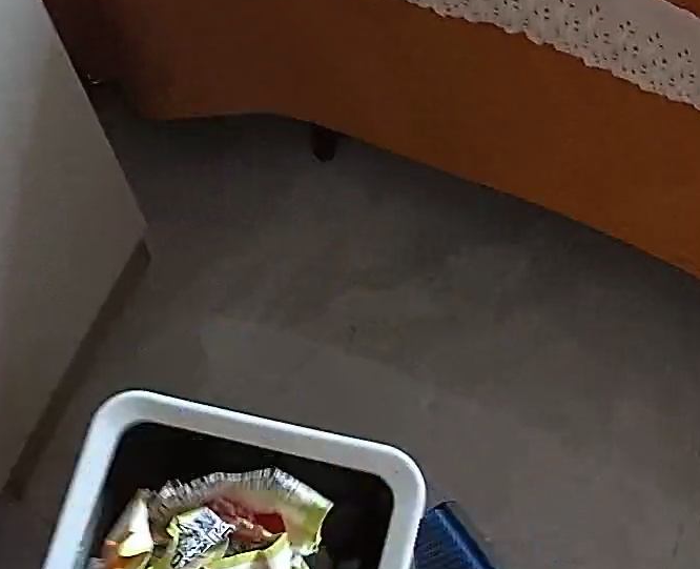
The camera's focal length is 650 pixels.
Say whether the surface at (534, 84) is located less than 60 centimeters from the camera that shot this.
yes
Does the surface at (239, 421) lie beyond 20 centimeters of the camera?
yes
the depth at the surface at (9, 187)? (in cm)
about 42.2 centimeters
Work out how far the surface at (598, 51) is from the camera's viewpoint. (in cm)
about 44.2 centimeters
Between the surface at (354, 173) and the surface at (646, 210), what's closest to the camera?
the surface at (646, 210)
Estimate how far the surface at (239, 421) lies from the surface at (354, 173) in the physical scene. (in cm)
about 49.8 centimeters
What's the depth of the surface at (215, 6) in this frame? (in cm)
about 53.1 centimeters
